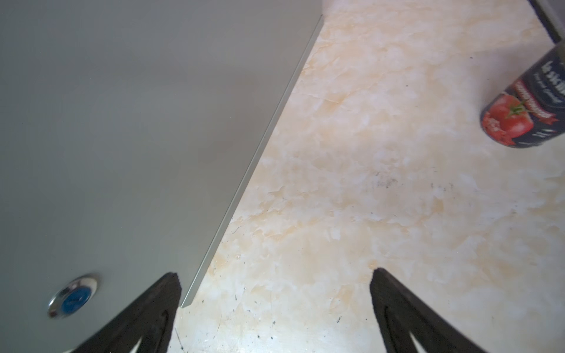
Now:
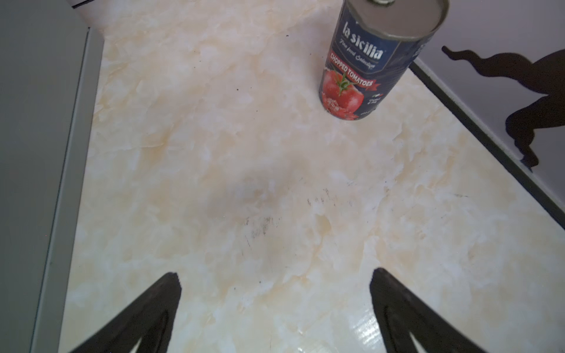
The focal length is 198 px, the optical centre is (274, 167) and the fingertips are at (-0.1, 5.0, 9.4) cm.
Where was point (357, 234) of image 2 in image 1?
[465, 226]
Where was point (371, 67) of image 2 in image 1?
[557, 101]
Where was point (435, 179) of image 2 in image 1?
out of view
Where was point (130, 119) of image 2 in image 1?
[323, 79]
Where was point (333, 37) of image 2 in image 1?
[528, 69]
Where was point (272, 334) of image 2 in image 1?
[367, 246]
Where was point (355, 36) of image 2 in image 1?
[553, 73]
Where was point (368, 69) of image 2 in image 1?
[553, 102]
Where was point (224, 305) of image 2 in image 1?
[343, 211]
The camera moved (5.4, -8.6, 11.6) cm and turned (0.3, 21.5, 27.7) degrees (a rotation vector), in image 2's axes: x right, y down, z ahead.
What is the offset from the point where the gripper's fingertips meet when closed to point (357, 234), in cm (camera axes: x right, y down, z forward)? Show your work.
In image 1: (465, 226)
Lens distortion: small
Without the rotation = (465, 226) rotated by (-0.3, -21.5, -27.7) degrees = (362, 155)
Parallax in y = 155 − 234 = -79 px
Pixels from centre = 155 − 167 = -12 px
Depth = (focal length × move down − pixels from centre × move ahead) / parallax = (198 × (-8.6) − (-12) × 11.6) / (-79) = (-1702.8 − (-139.2)) / (-79) = -1563.6 / (-79) = 19.8 cm
Right of the camera ≈ 8.3 cm
Down from the camera ≈ 6.2 cm
From the fingertips = (right, down, depth) − fingertips = (8.3, 6.2, 19.8) − (-0.1, 5.0, 9.4) = (8.4, 1.2, 10.4) cm
If I closed now, would that point be between the fingertips? no
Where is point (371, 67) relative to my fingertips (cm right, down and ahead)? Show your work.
In image 1: (557, 101)
Lens distortion: small
Without the rotation = (557, 101) rotated by (-0.3, -21.5, -27.7) degrees = (368, 48)
Parallax in y = 48 − 67 = -19 px
Pixels from centre = 48 − 167 = -119 px
Depth = (focal length × move down − pixels from centre × move ahead) / parallax = (198 × (-8.6) − (-119) × 11.6) / (-19) = (-1702.8 − (-1380.4)) / (-19) = -322.4 / (-19) = 17.0 cm
Right of the camera ≈ 8.4 cm
Down from the camera ≈ -8.1 cm
From the fingertips = (right, down, depth) − fingertips = (8.4, -8.1, 17.0) − (-0.1, 5.0, 9.4) = (8.5, -13.1, 7.6) cm
If I closed now, would that point be between the fingertips? no
